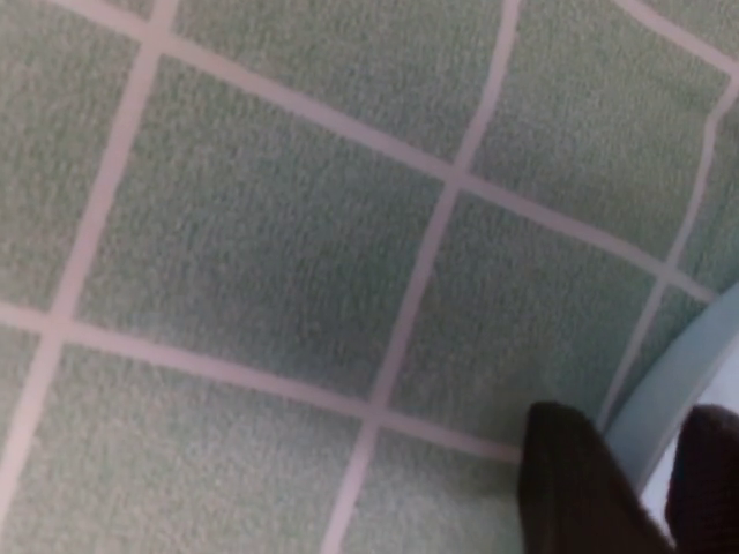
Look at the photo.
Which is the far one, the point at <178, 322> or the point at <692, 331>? the point at <692, 331>
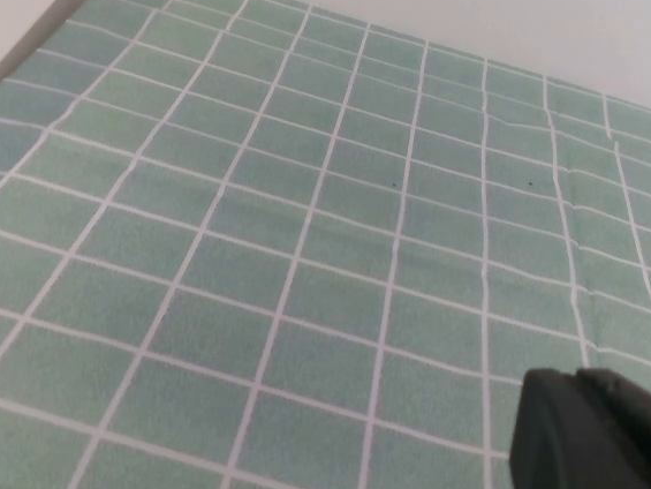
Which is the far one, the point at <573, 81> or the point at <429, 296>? the point at <573, 81>
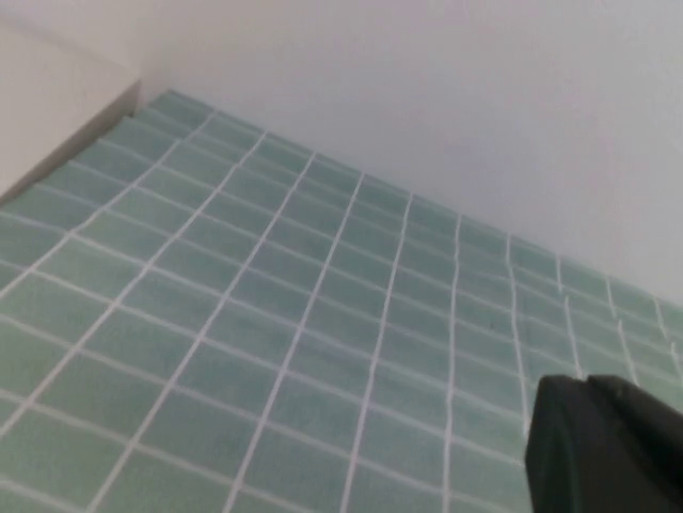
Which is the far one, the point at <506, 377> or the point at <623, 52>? the point at <623, 52>
